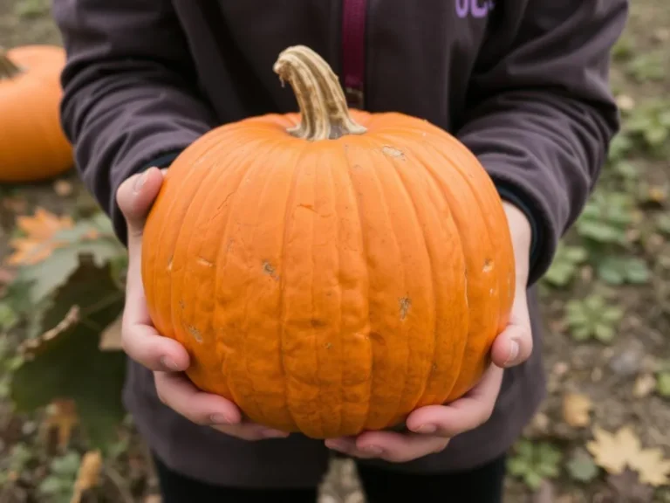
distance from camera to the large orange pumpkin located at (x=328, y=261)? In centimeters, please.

53.5 cm

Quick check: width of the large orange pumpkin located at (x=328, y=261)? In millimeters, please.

204 mm

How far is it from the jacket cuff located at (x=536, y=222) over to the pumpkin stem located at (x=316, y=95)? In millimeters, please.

170 mm

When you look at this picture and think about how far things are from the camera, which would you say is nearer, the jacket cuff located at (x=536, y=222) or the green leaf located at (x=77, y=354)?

the jacket cuff

